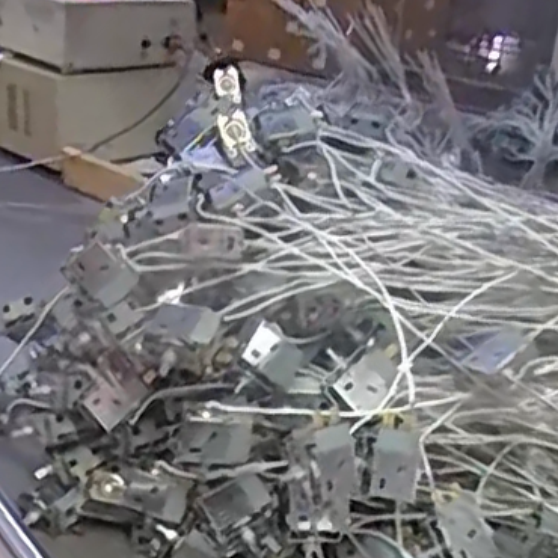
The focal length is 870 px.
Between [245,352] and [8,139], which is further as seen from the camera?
[8,139]

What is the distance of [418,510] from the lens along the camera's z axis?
59.8 centimetres

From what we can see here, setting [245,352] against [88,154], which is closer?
[245,352]

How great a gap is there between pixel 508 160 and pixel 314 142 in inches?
47.62

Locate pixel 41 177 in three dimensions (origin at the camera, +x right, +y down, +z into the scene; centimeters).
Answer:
(-40.3, -17.3, 147.8)

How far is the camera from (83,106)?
142.9cm

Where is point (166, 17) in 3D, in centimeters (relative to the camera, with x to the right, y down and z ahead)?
(-19.6, -45.7, 152.0)

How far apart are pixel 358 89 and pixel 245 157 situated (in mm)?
1073

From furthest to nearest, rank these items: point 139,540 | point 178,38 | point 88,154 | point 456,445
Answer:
point 178,38 > point 88,154 > point 139,540 > point 456,445

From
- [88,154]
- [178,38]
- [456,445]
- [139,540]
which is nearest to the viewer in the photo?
[456,445]

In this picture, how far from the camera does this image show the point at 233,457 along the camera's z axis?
0.560 metres

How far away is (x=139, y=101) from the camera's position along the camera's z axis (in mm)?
1477

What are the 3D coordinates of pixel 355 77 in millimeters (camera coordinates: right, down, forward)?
(153, -404, 1748)

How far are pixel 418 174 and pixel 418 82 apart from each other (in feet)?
3.642

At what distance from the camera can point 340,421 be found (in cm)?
54.2

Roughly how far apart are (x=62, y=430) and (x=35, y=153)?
3.097 ft

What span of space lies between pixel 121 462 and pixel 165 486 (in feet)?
0.217

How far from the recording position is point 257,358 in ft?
1.976

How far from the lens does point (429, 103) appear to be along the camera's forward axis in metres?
1.731

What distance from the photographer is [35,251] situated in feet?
4.061

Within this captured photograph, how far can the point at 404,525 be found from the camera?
607 millimetres

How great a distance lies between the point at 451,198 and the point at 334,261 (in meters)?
0.135

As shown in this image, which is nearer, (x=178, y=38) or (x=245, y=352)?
(x=245, y=352)
